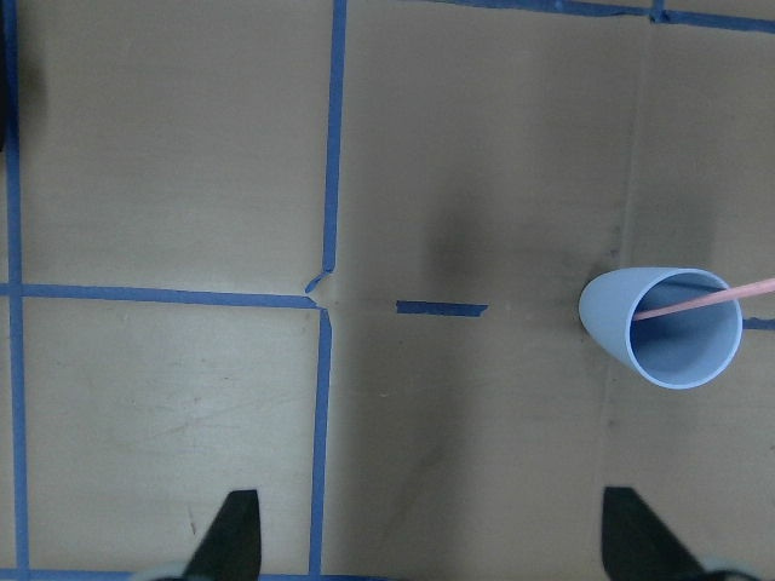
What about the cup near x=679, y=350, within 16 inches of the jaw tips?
yes
